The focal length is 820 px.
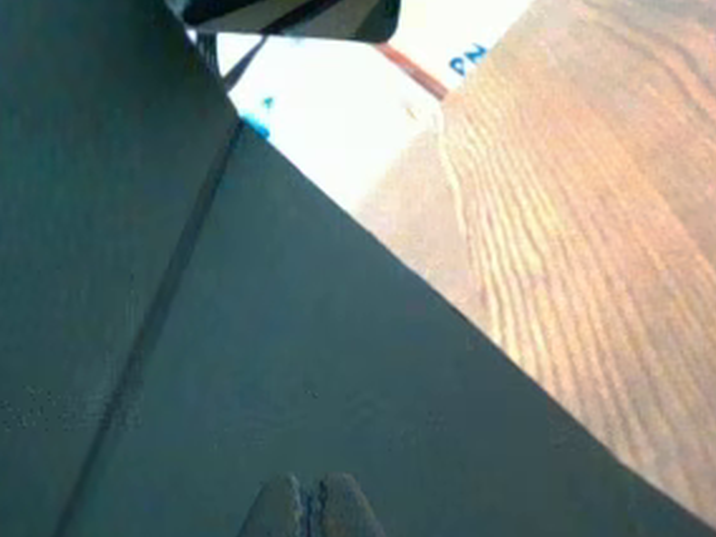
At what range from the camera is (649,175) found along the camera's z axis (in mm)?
526

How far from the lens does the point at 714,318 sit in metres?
0.413

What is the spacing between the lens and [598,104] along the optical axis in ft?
2.067

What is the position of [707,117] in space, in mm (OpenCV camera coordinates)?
(212, -93, 511)

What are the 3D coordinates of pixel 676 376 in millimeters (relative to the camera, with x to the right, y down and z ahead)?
(154, 52, 411)

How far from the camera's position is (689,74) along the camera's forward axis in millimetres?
555

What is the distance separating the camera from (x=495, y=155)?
736 mm

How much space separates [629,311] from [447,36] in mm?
776

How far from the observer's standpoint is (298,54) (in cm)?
119.0

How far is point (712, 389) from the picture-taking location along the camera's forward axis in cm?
38.9

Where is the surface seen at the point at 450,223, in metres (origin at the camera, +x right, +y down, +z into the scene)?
(0.079, -0.041, 0.731)

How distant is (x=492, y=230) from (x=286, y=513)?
0.587 meters

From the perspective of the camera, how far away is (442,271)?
689 mm

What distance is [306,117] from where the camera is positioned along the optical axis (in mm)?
1234
